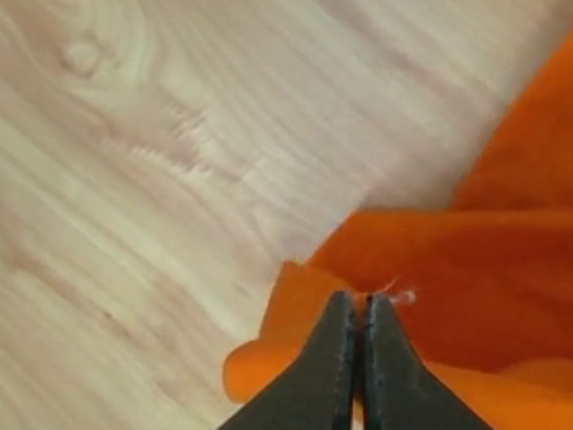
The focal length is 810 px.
For this image, determine the depth of the spot at pixel (65, 15). Round it.
0.33 metres.
What's the distance from my viewpoint to the spot at pixel (410, 192)? Round it.
0.31 metres.
Say the depth of the spot at pixel (380, 360). Round it.
0.11 metres.
Work out how far the spot at pixel (461, 5) is from the camera's viewpoint. Round it.
0.30 metres.
what is distance of the spot at pixel (339, 177) to the camera
Round it.
0.32 metres.
Camera distance of the spot at pixel (370, 32)? Round it.
0.31 metres.
Can you measure the spot at pixel (339, 177) to the spot at pixel (65, 15)? Round it.
0.13 metres.
